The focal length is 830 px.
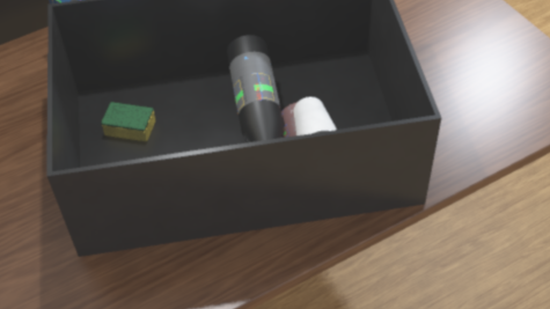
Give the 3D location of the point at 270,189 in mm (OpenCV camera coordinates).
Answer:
(-8, 56, 1328)

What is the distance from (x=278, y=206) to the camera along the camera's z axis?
4.487 feet

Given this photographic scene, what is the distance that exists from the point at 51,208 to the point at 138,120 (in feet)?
0.745

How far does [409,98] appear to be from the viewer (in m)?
1.410

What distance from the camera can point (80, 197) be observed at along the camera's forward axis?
1264mm

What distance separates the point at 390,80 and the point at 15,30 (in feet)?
2.787

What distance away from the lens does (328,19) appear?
1.600 m

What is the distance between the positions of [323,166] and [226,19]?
16.00 inches

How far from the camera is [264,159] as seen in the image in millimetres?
1269

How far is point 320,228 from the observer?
1407mm

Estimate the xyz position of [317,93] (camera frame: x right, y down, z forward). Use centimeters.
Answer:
(8.3, -11.9, 160.9)

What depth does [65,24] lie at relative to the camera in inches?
59.08

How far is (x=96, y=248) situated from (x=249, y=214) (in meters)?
0.263

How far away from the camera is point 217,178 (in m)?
1.285

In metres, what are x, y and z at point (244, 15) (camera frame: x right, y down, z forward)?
(-0.057, -0.261, 1.558)

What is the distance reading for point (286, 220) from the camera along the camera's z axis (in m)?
1.402
